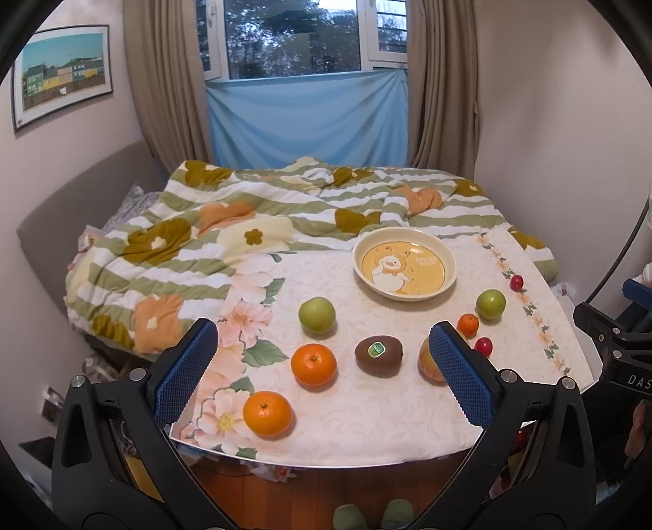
1. Determine the vector, in cm, from the camera's origin to the kiwi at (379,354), with components along x right, y down, z forward.
(6.9, 13.3, 29.4)
